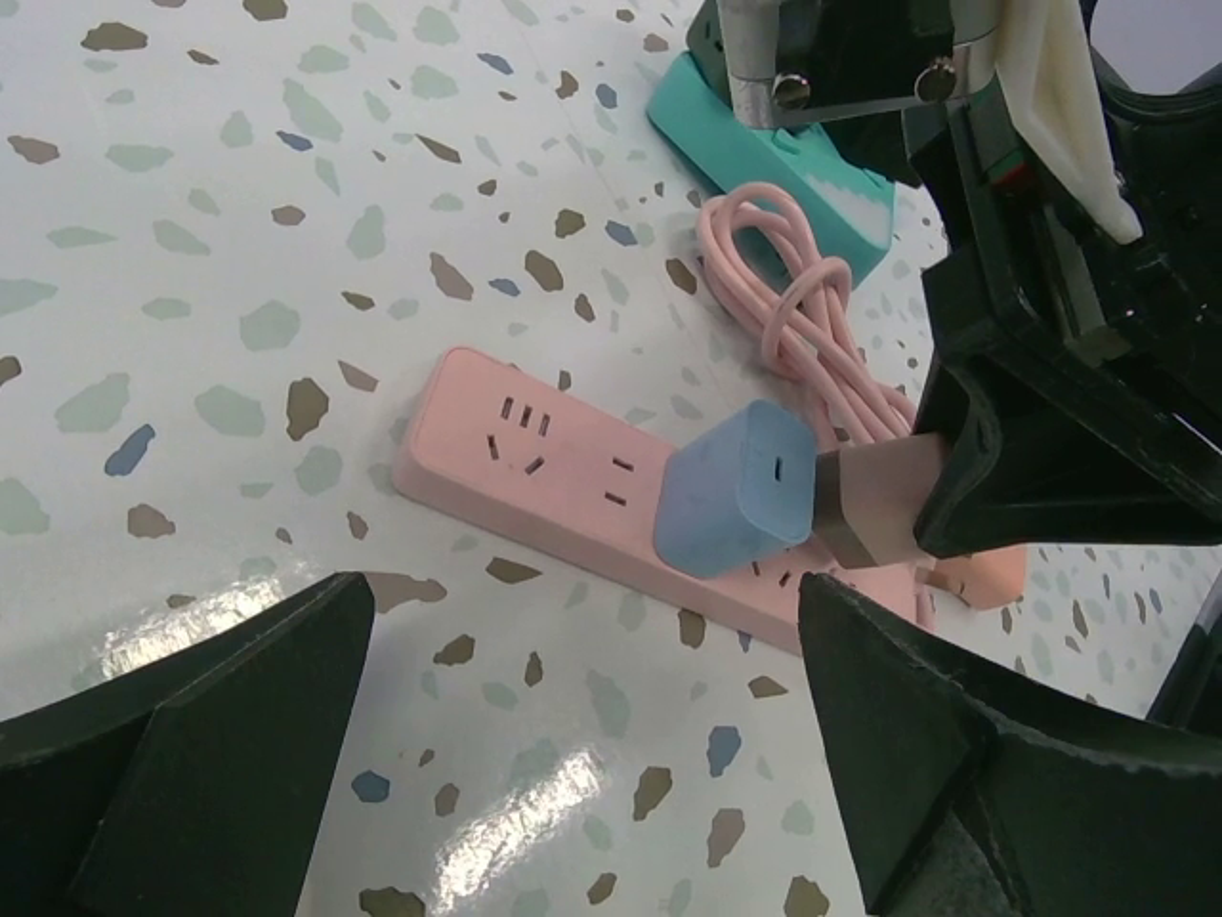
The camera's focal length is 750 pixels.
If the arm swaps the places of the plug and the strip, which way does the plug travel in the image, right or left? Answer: left
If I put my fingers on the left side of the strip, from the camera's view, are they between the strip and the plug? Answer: no
